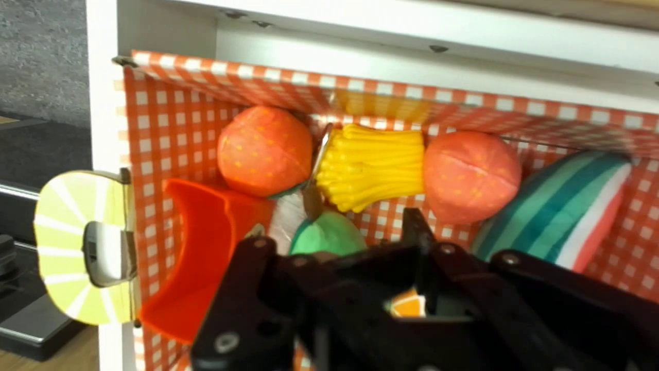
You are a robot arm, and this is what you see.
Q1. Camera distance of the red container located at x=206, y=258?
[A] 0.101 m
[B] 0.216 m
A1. B

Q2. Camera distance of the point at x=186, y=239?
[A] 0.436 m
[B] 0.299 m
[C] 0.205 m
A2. C

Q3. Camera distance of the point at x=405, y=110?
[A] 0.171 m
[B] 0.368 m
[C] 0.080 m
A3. A

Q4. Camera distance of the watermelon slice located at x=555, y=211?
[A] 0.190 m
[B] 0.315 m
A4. A

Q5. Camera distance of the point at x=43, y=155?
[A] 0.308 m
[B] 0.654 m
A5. B

